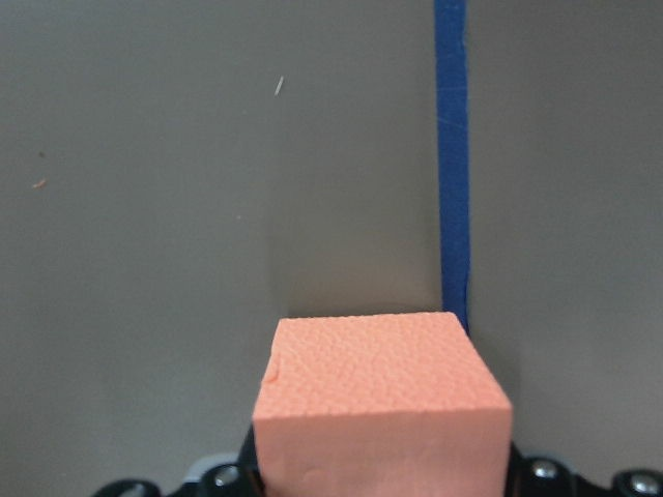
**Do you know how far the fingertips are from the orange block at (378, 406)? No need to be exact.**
2 inches.

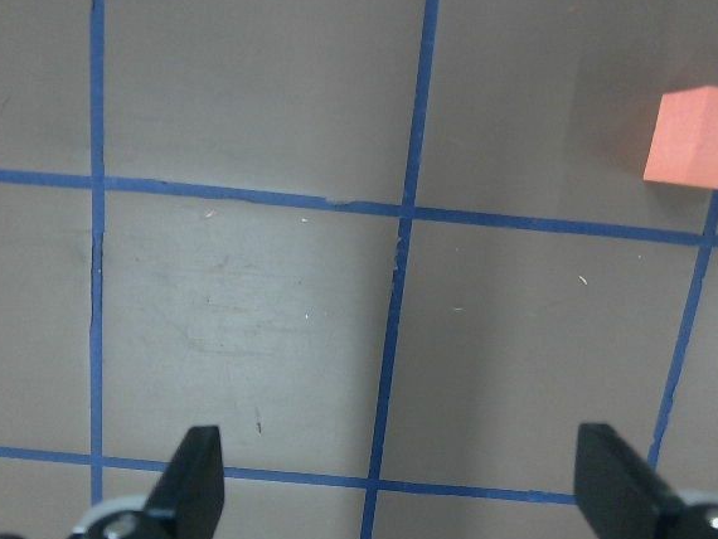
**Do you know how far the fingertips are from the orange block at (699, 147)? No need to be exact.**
14 inches.

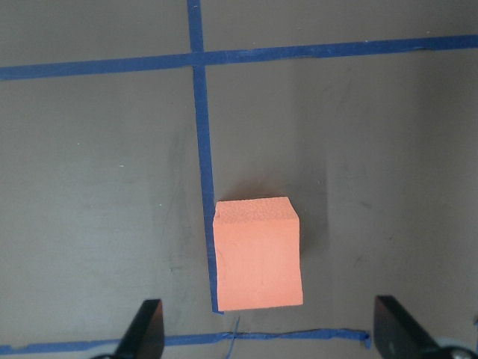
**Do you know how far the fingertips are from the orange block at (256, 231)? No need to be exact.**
3 inches.

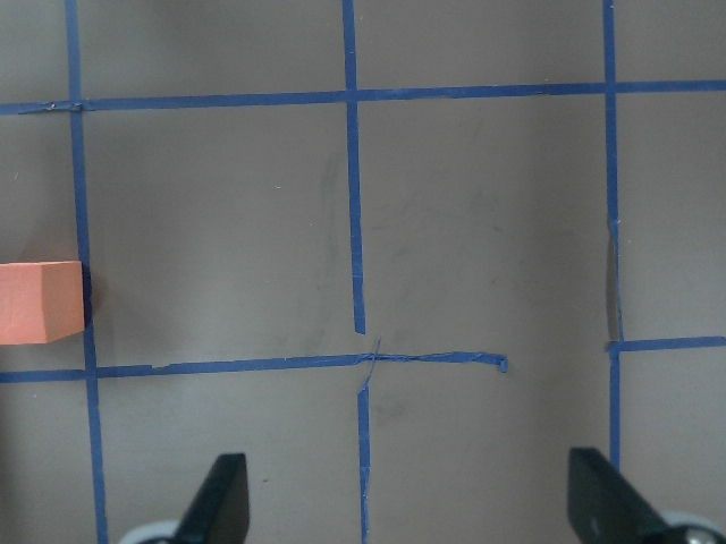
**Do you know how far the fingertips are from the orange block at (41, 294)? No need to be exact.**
14 inches.

